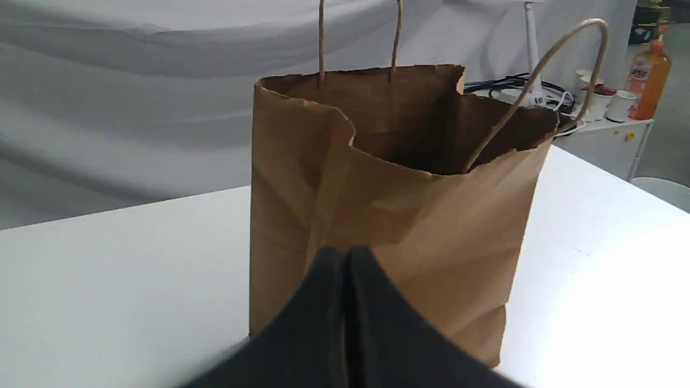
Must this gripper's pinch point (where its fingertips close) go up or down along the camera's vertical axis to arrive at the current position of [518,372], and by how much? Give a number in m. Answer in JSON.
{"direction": "down", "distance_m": 0.176}

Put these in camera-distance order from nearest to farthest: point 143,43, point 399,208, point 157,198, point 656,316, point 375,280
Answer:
point 375,280 < point 399,208 < point 656,316 < point 143,43 < point 157,198

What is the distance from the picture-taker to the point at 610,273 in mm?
637

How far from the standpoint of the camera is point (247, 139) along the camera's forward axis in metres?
1.36

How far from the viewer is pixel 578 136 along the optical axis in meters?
1.72

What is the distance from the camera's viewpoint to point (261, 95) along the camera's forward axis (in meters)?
0.37

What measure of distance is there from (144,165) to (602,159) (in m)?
1.61

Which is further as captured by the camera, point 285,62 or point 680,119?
point 680,119

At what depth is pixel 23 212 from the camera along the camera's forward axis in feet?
3.76

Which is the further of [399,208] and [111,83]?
[111,83]

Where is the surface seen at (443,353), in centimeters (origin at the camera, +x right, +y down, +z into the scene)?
(1.5, 2.7, 7.1)

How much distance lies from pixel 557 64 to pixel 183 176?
149.4 cm

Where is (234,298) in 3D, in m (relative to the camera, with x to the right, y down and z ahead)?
(-0.119, 0.151, 0.556)

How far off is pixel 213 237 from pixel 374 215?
410 millimetres

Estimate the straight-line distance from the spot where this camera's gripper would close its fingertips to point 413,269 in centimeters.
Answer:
22.7

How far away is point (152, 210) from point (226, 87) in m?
0.58

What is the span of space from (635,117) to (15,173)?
6.562ft

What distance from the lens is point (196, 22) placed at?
3.546 feet

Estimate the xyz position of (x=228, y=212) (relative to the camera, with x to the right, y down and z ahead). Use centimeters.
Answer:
(-16.3, 6.8, 71.3)

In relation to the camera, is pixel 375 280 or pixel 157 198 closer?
pixel 375 280

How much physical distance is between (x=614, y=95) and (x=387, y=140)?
1.68 meters

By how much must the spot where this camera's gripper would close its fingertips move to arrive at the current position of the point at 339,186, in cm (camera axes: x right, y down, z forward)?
(-0.1, -1.6, 18.3)

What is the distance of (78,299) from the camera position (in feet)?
1.78

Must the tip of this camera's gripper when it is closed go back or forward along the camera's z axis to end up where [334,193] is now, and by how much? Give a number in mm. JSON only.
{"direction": "forward", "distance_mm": 191}

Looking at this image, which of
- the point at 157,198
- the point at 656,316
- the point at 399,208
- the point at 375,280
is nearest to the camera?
the point at 375,280

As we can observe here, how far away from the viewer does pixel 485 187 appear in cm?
31.6

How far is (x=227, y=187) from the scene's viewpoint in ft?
4.65
